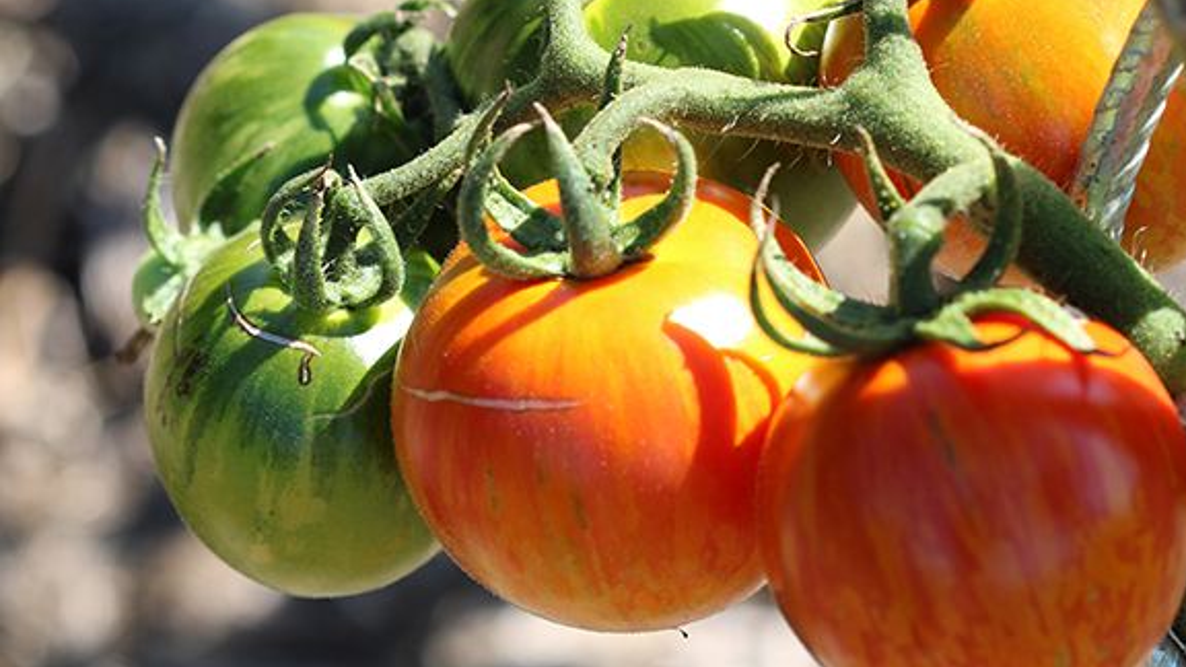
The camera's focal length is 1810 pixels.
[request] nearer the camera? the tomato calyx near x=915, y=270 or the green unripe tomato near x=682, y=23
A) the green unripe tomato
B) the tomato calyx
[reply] B
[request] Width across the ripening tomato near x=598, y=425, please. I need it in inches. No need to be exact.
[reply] 2 in.
